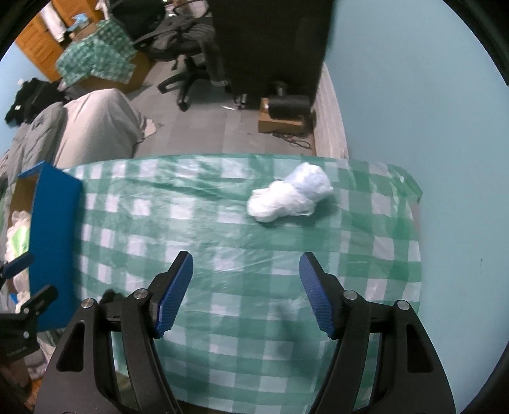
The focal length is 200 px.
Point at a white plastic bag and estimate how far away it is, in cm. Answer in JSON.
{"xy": [294, 196], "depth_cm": 19.7}
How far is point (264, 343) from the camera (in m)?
0.199
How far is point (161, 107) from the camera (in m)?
1.215
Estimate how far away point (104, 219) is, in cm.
26.7
